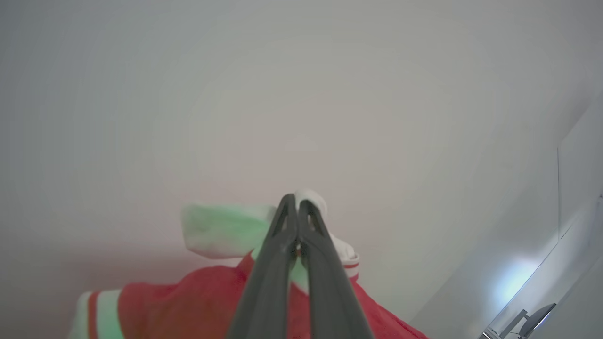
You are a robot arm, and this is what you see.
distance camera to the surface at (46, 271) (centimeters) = 19.5
